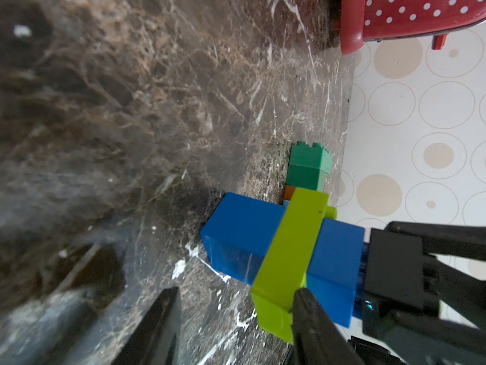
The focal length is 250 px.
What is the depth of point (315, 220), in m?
0.123
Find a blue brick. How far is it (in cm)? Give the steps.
Pixel: (239, 231)
Edges: (220, 271), (253, 199)
Span in the image = √((253 - 220)² + (271 - 199)²) = 79 px
Physical span ≈ 4.2 cm
Depth = focal length × physical span / span in the image = 250 × 4.2 / 79 = 13.3 cm
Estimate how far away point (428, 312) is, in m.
0.090
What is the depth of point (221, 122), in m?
0.143
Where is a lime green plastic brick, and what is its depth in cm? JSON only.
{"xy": [283, 270], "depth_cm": 10.9}
